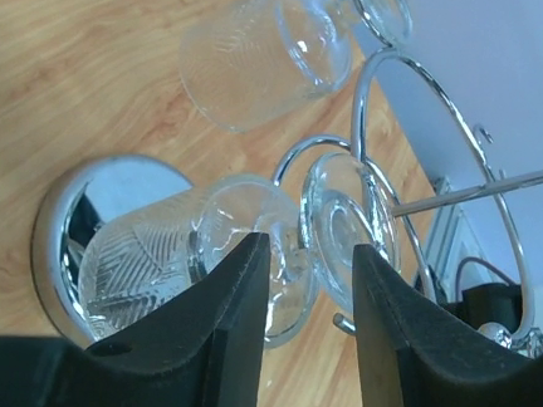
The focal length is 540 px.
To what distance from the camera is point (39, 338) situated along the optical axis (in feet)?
0.116

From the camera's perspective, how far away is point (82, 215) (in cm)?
35.7

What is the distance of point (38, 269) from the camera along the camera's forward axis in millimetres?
343

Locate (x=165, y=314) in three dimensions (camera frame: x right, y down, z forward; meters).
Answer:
(-0.017, 0.018, 0.090)

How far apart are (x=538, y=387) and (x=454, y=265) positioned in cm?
85.3

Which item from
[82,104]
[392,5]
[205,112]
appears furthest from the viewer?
[205,112]

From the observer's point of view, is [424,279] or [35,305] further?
[424,279]

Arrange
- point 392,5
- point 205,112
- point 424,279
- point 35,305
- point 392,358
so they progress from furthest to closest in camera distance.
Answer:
1. point 424,279
2. point 205,112
3. point 35,305
4. point 392,5
5. point 392,358

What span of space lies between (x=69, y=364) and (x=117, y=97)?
16.02 inches

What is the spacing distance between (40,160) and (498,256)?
0.828 m

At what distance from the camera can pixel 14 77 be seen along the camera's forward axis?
36.0 cm

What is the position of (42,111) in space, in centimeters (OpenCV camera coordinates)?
(-15.3, -6.2, 37.0)

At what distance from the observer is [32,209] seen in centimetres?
35.1

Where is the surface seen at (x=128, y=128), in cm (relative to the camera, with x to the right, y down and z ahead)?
(-10.9, -5.8, 42.3)

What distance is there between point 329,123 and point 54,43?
1.154ft

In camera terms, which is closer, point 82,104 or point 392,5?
point 392,5

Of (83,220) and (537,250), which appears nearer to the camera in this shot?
(83,220)

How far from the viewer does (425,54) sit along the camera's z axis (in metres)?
0.806

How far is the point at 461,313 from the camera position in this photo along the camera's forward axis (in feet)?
2.109

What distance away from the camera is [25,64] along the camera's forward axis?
0.368 metres

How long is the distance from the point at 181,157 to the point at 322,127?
234 mm

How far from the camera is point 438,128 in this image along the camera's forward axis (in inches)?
33.80

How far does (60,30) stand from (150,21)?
3.58 inches
